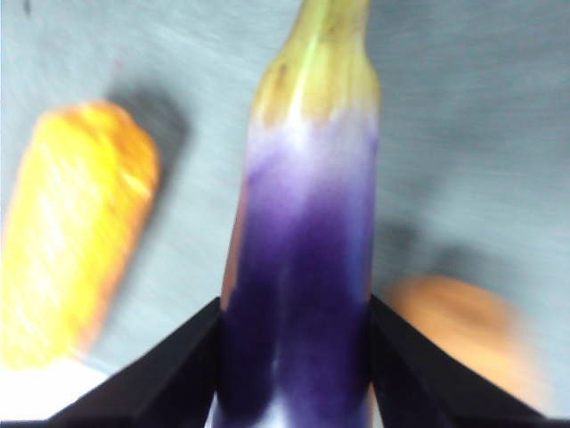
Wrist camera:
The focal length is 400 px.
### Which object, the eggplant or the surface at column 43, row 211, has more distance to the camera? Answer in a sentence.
I think the surface at column 43, row 211.

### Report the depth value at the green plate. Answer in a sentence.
I don't see any green plate in this image.

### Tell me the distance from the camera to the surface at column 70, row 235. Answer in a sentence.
I'd say 5.9 inches.

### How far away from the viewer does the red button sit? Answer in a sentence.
I can't answer that: there isn't a red button in the photo.

